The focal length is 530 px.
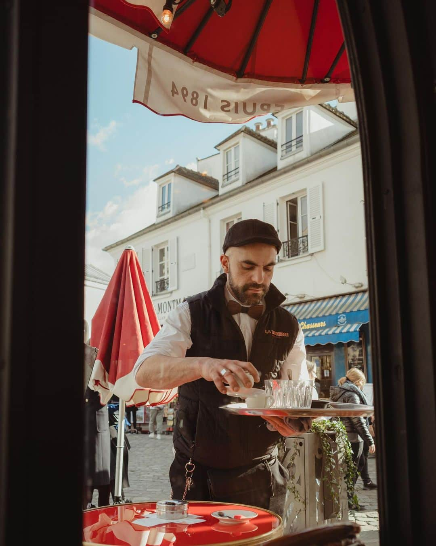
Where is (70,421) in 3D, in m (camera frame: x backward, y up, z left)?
(-0.58, -0.16, 0.16)

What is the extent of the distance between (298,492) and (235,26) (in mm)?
2509

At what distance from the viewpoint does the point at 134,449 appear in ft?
32.1

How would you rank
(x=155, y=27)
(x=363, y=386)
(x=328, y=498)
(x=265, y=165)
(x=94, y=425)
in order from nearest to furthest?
(x=155, y=27), (x=328, y=498), (x=94, y=425), (x=363, y=386), (x=265, y=165)

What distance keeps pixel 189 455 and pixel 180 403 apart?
0.76 feet

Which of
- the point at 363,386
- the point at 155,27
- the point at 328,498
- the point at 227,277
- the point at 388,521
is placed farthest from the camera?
the point at 363,386

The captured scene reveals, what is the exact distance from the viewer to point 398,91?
1.28 meters

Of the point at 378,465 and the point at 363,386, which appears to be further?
the point at 363,386

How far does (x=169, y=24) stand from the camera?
1927 mm

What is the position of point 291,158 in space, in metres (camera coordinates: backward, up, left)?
(-12.08, 2.61, -1.69)

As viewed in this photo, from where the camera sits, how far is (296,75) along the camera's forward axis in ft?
8.59

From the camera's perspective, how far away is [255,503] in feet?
7.38

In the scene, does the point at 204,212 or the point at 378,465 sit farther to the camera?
the point at 204,212

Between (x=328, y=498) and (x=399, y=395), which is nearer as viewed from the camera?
(x=399, y=395)

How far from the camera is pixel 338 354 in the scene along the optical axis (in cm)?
1034

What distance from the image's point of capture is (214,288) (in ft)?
8.30

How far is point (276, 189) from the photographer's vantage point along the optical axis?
12.1 metres

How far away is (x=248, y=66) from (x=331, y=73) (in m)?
0.41

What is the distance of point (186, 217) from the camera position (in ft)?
41.0

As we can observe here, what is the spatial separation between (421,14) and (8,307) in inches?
47.9

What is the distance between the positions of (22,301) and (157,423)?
11.8m

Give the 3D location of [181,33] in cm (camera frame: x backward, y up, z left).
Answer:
(-236, 107, 16)

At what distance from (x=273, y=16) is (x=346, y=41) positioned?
1288 mm
